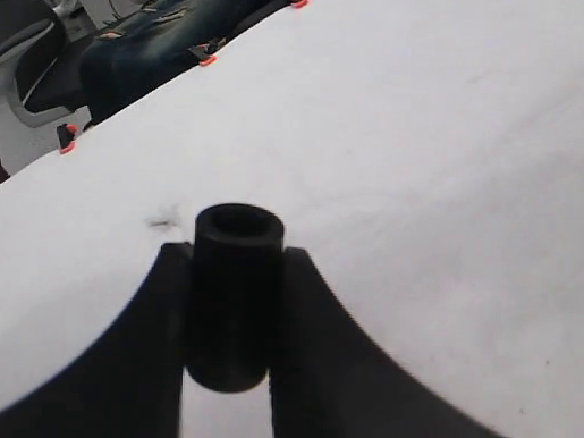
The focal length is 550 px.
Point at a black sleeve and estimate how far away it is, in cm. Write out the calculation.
Pixel: (237, 269)
Edge pixels: (224, 391), (245, 204)
Apparent size = sqrt((245 - 224)^2 + (391 - 204)^2) = 188 px
Physical size: about 3.5 cm
Depth = focal length * physical size / apparent size = 550 * 3.5 / 188 = 10.2 cm
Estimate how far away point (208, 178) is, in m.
0.47
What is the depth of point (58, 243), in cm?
50.3
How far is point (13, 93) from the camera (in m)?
1.43
